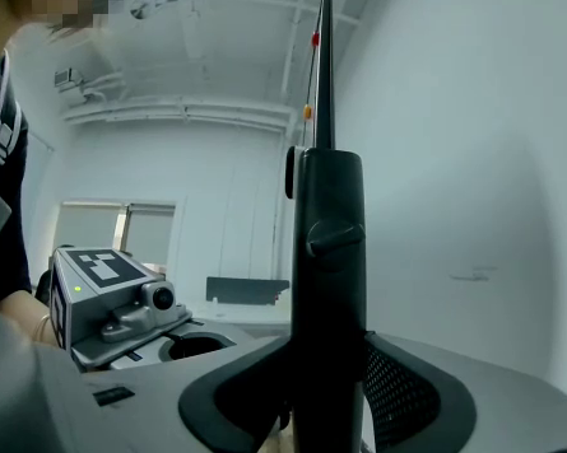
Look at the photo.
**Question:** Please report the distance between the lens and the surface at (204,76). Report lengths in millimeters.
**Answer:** around 2149 millimeters

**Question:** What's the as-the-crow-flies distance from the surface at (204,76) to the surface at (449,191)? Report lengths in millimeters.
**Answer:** around 2952 millimeters

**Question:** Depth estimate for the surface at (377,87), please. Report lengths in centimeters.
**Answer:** around 88.7 centimeters

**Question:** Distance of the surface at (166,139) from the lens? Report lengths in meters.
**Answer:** around 2.158 meters

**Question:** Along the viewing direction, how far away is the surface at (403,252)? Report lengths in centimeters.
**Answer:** around 61.1 centimeters

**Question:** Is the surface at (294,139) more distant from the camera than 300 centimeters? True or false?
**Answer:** false

